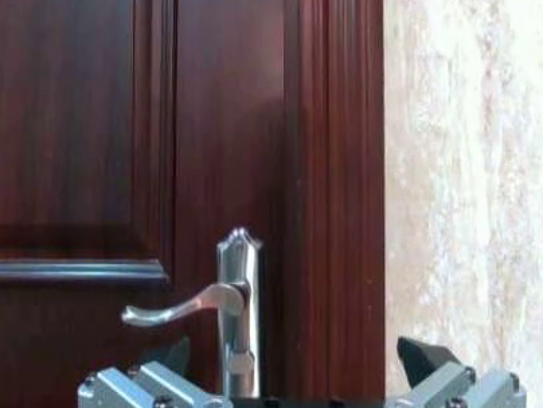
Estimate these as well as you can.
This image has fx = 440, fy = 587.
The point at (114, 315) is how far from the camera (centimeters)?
Maybe 45.8 centimeters.
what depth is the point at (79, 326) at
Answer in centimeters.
It's about 46.0 centimeters away.
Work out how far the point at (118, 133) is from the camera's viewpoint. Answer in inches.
Its depth is about 18.3 inches.
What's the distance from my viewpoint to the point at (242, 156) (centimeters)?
The camera is 45.7 centimeters from the point at (242, 156).
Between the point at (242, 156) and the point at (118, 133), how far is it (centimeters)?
Roughly 13.4 centimeters.
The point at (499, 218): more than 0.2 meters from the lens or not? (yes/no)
yes
